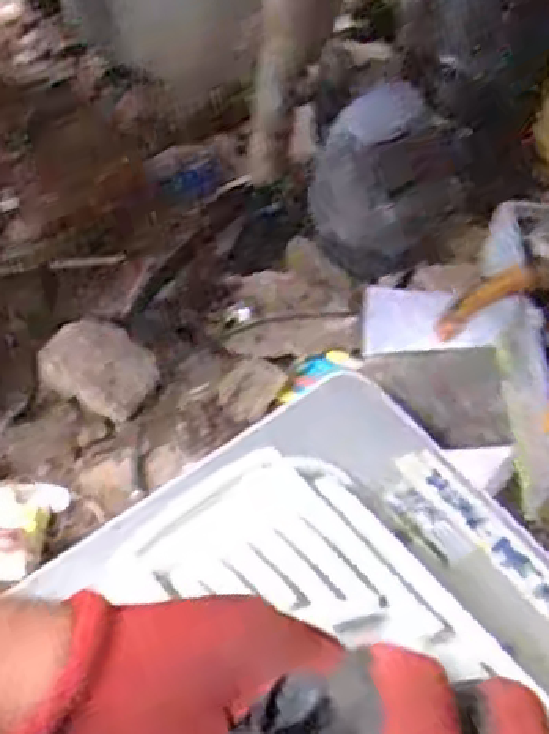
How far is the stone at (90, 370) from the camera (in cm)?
103.0
